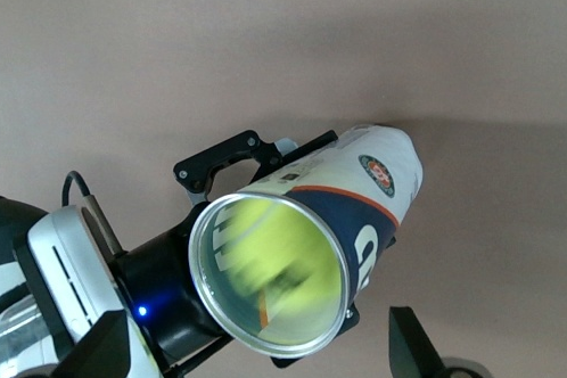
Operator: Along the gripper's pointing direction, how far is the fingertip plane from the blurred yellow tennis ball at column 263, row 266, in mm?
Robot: 49
